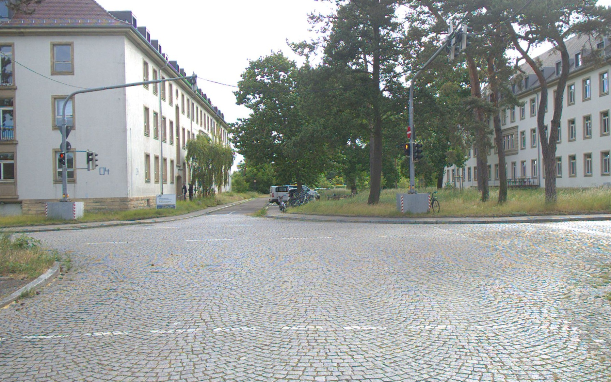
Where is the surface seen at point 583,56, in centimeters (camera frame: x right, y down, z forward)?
(1278, -590, 2498)

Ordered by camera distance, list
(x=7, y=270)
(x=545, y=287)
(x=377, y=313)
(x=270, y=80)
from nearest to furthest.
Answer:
(x=377, y=313)
(x=545, y=287)
(x=7, y=270)
(x=270, y=80)

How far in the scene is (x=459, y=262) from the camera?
1107 cm

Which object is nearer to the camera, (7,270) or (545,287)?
(545,287)

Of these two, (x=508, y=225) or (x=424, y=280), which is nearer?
(x=424, y=280)

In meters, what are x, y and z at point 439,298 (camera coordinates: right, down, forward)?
(1.84, 1.41, 7.55)

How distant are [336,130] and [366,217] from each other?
24.9 ft

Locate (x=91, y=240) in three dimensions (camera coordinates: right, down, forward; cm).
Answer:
(-695, 152, 1801)

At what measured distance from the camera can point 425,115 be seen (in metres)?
35.0

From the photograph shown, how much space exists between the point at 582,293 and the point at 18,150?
37.9 m

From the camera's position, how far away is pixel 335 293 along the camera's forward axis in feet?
26.1

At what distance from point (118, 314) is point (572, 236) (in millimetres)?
13434

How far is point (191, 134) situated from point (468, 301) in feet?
187

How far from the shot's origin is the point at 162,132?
47.4 metres

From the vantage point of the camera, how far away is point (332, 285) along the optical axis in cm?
864

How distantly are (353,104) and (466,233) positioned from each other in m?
17.9

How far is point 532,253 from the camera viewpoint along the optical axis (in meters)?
12.5

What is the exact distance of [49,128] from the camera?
37513 millimetres

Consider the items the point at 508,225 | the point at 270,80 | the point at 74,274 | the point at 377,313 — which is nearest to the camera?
the point at 377,313

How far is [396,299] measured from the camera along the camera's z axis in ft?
24.6

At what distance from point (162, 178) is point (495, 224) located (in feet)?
107

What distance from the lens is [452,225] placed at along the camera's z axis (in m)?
21.0
